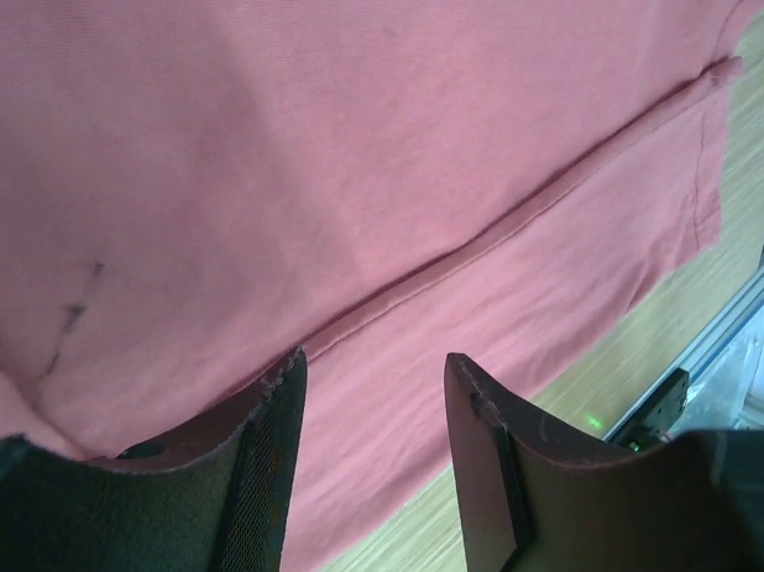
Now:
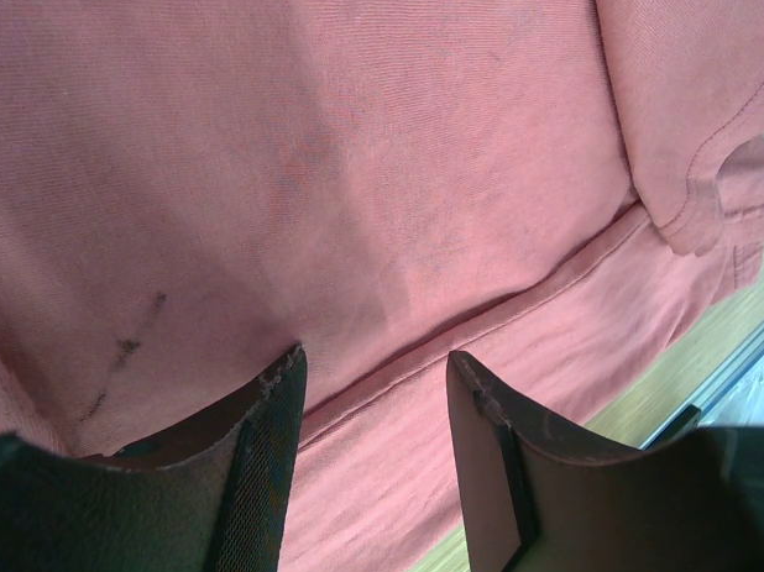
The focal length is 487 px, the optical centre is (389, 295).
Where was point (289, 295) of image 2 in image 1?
[220, 263]
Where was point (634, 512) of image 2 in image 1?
on the gripper
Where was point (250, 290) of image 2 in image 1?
[181, 259]
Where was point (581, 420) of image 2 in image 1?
[544, 382]
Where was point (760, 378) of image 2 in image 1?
[755, 340]
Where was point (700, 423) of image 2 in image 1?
[690, 388]
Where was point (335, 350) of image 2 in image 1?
[273, 313]
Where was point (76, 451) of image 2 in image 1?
[40, 408]
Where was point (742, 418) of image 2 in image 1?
[742, 382]
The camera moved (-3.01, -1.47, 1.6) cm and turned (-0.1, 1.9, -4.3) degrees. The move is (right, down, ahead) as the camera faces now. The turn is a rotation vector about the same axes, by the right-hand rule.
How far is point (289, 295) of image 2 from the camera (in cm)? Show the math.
Same point in image 1: (220, 263)
Lens distortion: small
Corrected for the turn = (220, 263) rotated by (0.1, -1.9, 4.3) degrees = (205, 248)
Disparity in x = 205 - 289 = -84 px
Pixels from centre = 205 - 389 = -184 px
Depth = (focal length × move right - pixels from centre × move ahead) / disparity = (487 × (-3.01) - (-184) × 1.6) / (-84) = (-1465.87 - (-294.4)) / (-84) = -1171.47 / (-84) = 13.9 cm
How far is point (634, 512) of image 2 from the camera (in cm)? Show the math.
Same point in image 1: it moves with the camera, so can't triangulate
Depth by eye ≈ 4.7 cm
